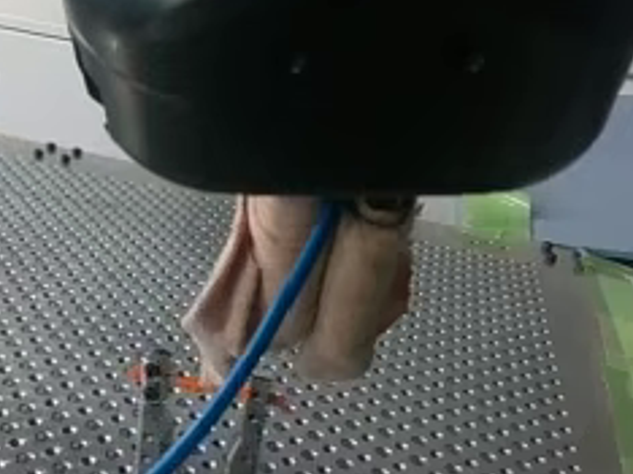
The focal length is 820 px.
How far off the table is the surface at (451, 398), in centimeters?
0.0 cm
